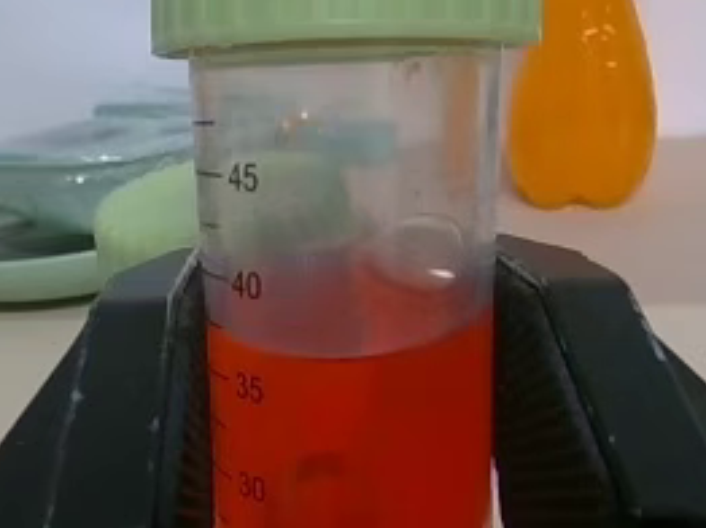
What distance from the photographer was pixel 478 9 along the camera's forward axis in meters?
0.079

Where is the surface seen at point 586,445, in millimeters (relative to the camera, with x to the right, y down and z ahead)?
(15, 12, 71)

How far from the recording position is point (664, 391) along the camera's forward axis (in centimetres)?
7.5

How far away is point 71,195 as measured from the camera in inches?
15.66

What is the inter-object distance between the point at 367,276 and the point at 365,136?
11mm

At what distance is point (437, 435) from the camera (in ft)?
0.297

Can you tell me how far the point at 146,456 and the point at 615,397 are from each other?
0.032m

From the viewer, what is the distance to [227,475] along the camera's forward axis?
9.4cm

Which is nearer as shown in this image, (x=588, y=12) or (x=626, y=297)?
(x=626, y=297)

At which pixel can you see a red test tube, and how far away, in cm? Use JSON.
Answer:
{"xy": [351, 359], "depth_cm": 8.6}

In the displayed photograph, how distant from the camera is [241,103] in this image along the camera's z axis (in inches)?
3.21

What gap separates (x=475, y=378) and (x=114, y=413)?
0.033 metres

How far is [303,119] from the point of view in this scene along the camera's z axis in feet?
0.263

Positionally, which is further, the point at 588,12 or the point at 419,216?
the point at 588,12

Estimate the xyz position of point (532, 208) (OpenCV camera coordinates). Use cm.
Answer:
(7.8, -2.4, 47.4)

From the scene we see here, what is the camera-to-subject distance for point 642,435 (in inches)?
2.81

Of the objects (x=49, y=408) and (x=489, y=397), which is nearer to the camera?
(x=49, y=408)

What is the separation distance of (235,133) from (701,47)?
1.595ft
